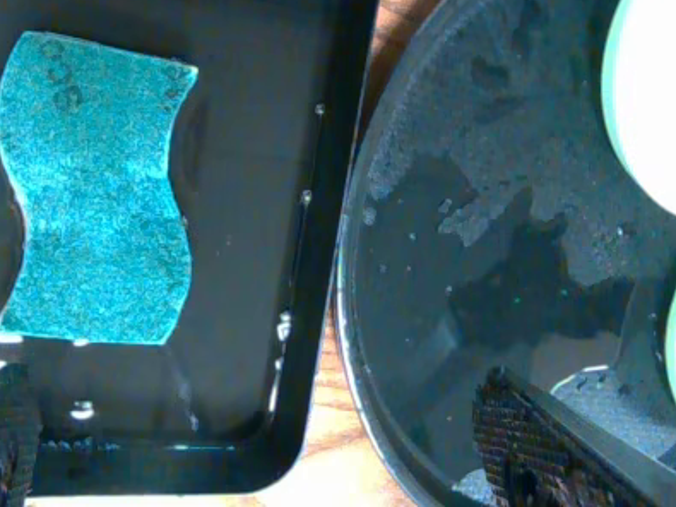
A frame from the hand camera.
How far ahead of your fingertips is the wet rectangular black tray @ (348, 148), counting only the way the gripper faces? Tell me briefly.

Approximately 6.5 inches.

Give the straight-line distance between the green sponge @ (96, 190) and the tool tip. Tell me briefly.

Approximately 6.4 inches.

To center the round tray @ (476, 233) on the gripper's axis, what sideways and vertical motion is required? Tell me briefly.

It's 4.5 inches to the right and 2.8 inches down.

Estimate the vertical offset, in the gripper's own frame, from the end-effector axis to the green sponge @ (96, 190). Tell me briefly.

The gripper should go 1.1 inches down.

